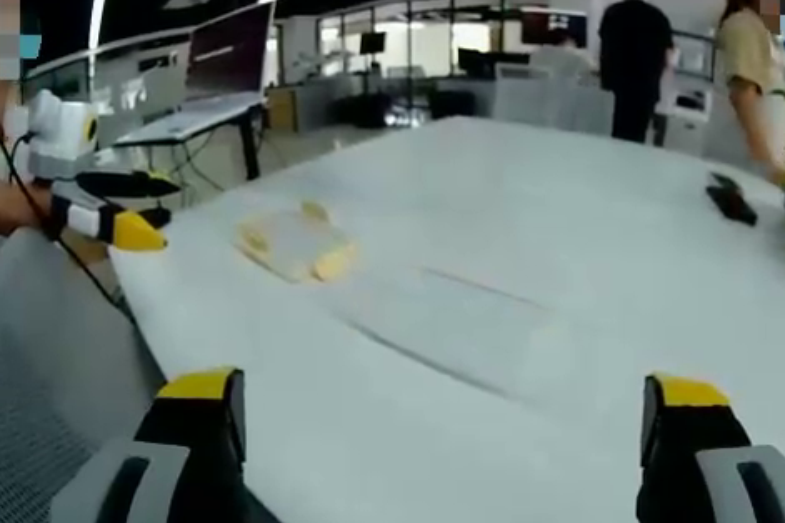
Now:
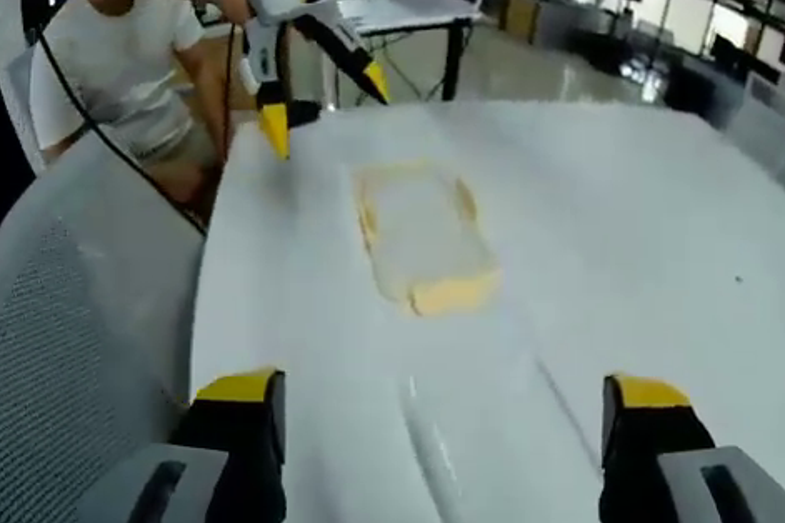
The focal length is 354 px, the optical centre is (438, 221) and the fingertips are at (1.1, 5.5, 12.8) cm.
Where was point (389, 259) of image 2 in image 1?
[283, 262]
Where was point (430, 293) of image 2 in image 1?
[327, 263]
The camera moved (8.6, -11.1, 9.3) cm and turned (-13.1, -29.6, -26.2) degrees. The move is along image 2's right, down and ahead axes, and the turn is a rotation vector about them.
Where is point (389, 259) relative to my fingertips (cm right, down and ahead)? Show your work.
Same point in image 1: (283, 262)
Lens distortion: small
Corrected for the turn = (283, 262) rotated by (13.1, 29.6, 26.2) degrees = (485, 154)
Parallax in y = 154 - 259 = -105 px
Pixels from centre = 154 - 221 = -67 px
Depth = (focal length * move down - pixels from centre * move ahead) / parallax = (354 * (-11.1) - (-67) * 9.3) / (-105) = (-3929.4 - (-623.1)) / (-105) = -3306.3 / (-105) = 31.5 cm
Right of the camera = (x - centre x) * depth / focal length = (389 - 438) * 31.5 / 354 = -4.4 cm
Down from the camera = (y - centre y) * depth / focal length = (259 - 221) * 31.5 / 354 = 3.4 cm
From the fingertips = (right, down, depth) - fingertips = (-4.4, 3.4, 31.5) - (1.1, 5.5, 12.8) = (-5.5, -2.1, 18.7) cm
Is that point where the fingertips would close? no
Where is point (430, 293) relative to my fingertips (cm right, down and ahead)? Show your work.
Same point in image 1: (327, 263)
Lens distortion: small
Corrected for the turn = (327, 263) rotated by (13.1, 29.6, 26.2) degrees = (521, 172)
Parallax in y = 172 - 293 = -121 px
Pixels from centre = 172 - 221 = -49 px
Depth = (focal length * move down - pixels from centre * move ahead) / parallax = (354 * (-11.1) - (-49) * 9.3) / (-121) = (-3929.4 - (-455.7)) / (-121) = -3473.7 / (-121) = 28.7 cm
Right of the camera ≈ -0.6 cm
Down from the camera ≈ 6.0 cm
From the fingertips = (right, down, depth) - fingertips = (-0.6, 6.0, 28.7) - (1.1, 5.5, 12.8) = (-1.7, 0.5, 15.9) cm
Is that point where the fingertips would close? no
